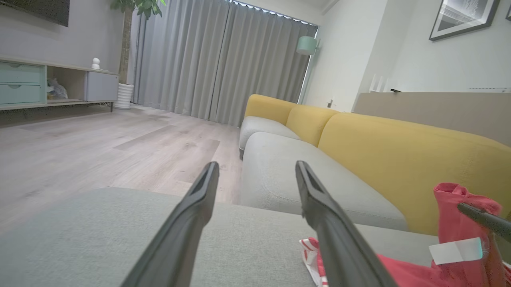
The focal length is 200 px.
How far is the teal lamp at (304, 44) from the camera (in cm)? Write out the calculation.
Actual size ≈ 30.2 cm
Endpoints: (298, 43), (317, 47)
Size in the image = √((317 − 298)² + (47 − 43)²) = 19 px
Distance = focal length × actual size ÷ size in the image = 200 × 30.2 ÷ 19 = 317.9 cm
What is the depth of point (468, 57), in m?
1.134
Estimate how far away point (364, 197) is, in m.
0.701
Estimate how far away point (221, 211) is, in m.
0.402
